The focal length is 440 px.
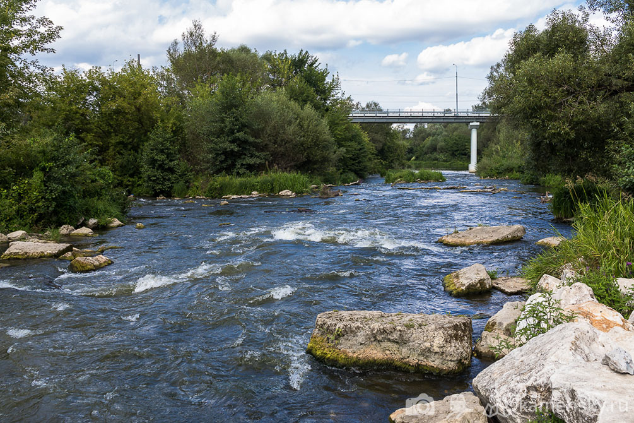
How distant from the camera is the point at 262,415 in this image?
5.23 meters

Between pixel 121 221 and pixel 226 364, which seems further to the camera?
pixel 121 221

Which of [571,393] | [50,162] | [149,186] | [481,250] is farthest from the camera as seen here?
[149,186]

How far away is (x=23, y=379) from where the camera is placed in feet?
19.9

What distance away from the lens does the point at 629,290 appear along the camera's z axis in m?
6.07

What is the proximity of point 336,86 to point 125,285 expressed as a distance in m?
47.5

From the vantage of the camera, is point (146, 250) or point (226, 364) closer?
point (226, 364)

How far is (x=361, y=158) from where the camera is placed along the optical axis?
174 feet

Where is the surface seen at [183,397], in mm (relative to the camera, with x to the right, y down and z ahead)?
(-1711, 2388, 5660)

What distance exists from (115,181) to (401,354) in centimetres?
2205

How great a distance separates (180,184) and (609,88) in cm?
2848

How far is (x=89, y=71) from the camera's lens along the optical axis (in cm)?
3612

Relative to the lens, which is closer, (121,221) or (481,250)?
(481,250)

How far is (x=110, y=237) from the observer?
54.6ft

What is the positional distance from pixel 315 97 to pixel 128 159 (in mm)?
22069

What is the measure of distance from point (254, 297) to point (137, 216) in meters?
16.1

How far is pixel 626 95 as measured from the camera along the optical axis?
13.4 metres

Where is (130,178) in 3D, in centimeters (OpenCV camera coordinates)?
(-1540, -273, 3631)

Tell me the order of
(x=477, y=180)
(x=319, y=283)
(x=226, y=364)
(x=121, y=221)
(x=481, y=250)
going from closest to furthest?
(x=226, y=364) < (x=319, y=283) < (x=481, y=250) < (x=121, y=221) < (x=477, y=180)

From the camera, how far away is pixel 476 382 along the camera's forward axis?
4695 mm

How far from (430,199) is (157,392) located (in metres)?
24.0

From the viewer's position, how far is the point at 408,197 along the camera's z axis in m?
29.2

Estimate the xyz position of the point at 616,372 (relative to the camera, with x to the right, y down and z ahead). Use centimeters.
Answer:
(254, 136, 373)
